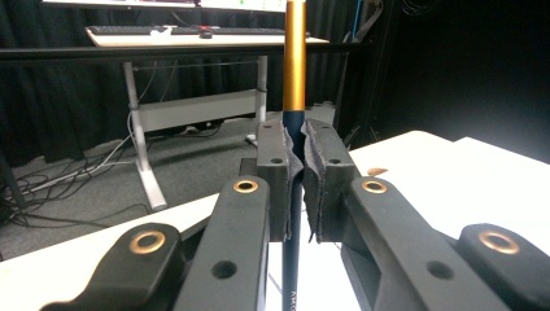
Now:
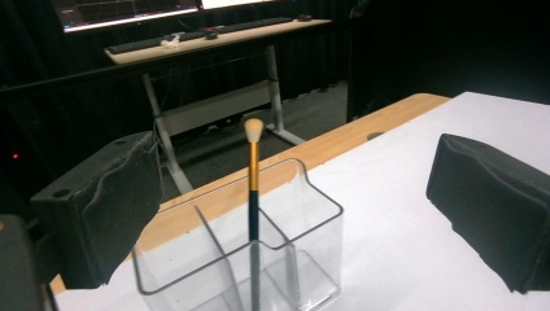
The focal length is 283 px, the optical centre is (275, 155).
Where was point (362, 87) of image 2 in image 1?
[350, 112]
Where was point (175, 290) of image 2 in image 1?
out of view
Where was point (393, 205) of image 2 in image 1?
hidden
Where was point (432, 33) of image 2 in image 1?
[425, 71]
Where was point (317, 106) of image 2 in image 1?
hidden
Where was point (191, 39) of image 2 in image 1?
[183, 34]
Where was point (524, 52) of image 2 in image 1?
[509, 104]
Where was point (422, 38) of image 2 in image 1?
[414, 74]
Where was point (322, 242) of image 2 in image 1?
out of view
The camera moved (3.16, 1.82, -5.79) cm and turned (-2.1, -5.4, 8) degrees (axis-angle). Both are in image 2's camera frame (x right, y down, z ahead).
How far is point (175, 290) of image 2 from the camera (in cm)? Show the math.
Match in image 1: out of view, so can't triangulate
Depth by eye ≈ 13.9 cm
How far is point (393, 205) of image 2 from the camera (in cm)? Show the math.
Match in image 1: hidden, so can't triangulate
Depth by eye ≈ 31.1 cm
